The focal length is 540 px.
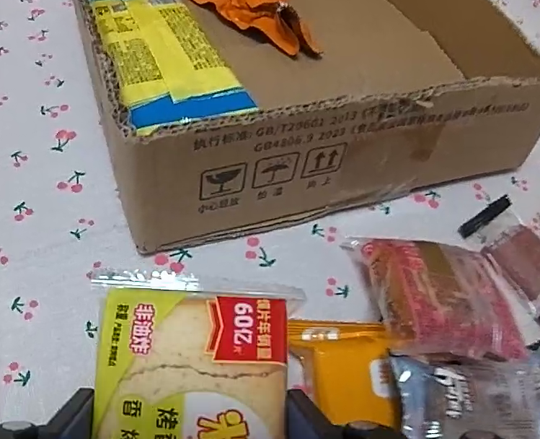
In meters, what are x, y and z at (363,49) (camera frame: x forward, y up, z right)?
(0.357, 0.118, 0.067)

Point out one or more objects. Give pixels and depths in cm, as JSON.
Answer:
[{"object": "cardboard box", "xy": [342, 157], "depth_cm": 24.4}, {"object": "yellow-green toasted bun packet", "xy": [190, 388], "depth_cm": 13.6}]

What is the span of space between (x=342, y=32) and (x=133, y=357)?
11.90 inches

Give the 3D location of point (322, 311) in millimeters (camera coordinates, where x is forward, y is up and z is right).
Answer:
(246, -42, 25)

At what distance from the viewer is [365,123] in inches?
9.07

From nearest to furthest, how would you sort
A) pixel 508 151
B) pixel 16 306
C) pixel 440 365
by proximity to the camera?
pixel 440 365, pixel 16 306, pixel 508 151

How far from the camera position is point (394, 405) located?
19.3cm

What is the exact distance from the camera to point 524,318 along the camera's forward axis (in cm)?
26.2

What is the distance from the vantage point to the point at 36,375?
0.671 feet

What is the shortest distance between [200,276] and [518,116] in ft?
0.638

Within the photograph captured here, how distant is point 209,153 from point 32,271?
0.105m

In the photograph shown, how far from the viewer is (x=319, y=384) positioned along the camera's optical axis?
198 mm

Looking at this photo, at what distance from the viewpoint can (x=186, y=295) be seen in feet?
0.497

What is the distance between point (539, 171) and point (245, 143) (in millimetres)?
234

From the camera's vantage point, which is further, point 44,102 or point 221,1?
point 221,1

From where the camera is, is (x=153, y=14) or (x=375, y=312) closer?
(x=375, y=312)

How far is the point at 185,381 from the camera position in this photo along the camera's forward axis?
137 millimetres

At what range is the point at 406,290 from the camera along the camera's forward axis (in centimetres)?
21.2
